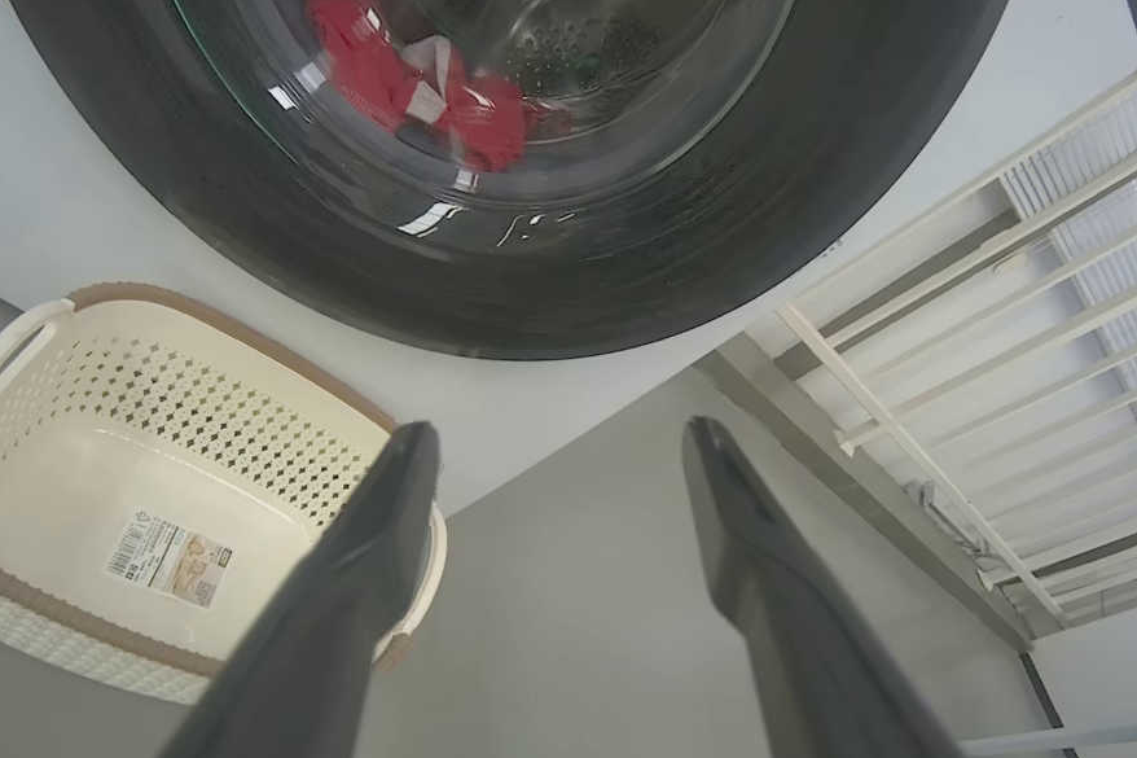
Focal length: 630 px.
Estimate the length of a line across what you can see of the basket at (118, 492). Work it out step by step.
True size ≈ 24.8 cm
Endpoints: (16, 647), (233, 321)
Size in pixels = √((233 - 16)² + (647 - 321)²) = 392 px
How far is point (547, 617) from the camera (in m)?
0.775
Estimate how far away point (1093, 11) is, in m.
0.334
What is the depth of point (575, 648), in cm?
78.3
